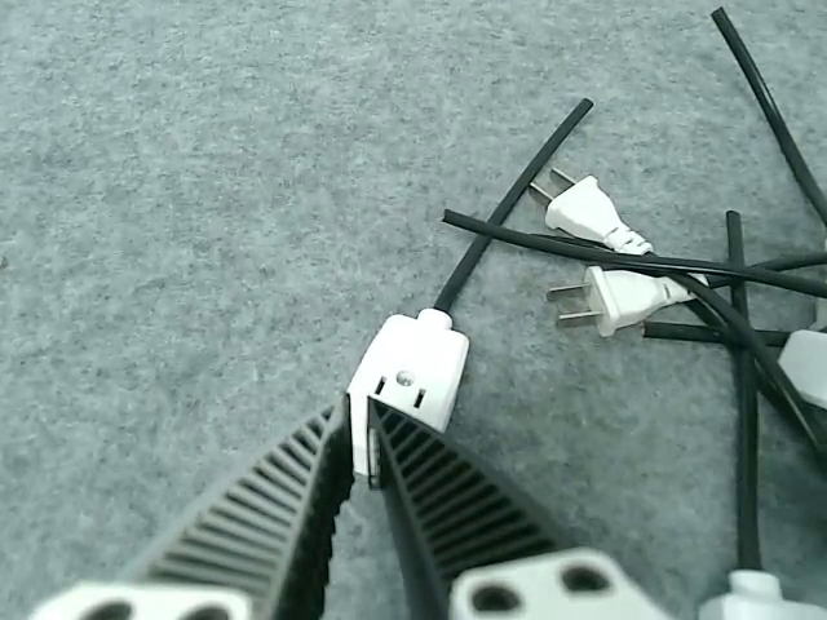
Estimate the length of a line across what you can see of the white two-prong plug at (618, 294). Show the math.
Actual span ≈ 2.0 cm
Opposite edges: (608, 272), (632, 325)
Span in pixels = √((632 − 608)² + (325 − 272)²) = 58 px
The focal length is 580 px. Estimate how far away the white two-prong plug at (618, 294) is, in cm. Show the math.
Distance = focal length × actual span / span in pixels = 580 × 2.0 / 58 = 20.0 cm
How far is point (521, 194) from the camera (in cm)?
23.5
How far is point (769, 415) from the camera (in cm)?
18.7
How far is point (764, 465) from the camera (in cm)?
18.0
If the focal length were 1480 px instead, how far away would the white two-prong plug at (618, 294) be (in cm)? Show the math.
Distance = focal length × actual span / span in pixels = 1480 × 2.0 / 58 = 51.0 cm
